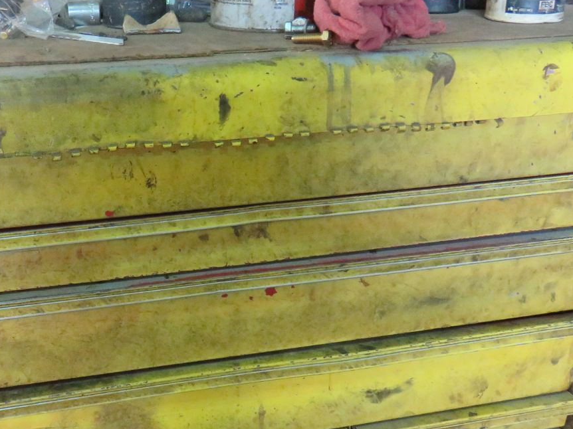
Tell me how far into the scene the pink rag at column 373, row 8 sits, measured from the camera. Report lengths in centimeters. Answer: 76.0 centimeters
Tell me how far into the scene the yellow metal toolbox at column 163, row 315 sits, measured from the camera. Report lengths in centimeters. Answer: 77.2 centimeters
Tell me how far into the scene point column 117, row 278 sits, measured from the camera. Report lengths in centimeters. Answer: 75.1 centimeters
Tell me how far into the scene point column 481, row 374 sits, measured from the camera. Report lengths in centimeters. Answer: 87.2 centimeters
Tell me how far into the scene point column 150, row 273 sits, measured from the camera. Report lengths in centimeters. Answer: 75.2 centimeters
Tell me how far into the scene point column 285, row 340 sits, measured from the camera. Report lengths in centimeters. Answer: 81.1 centimeters
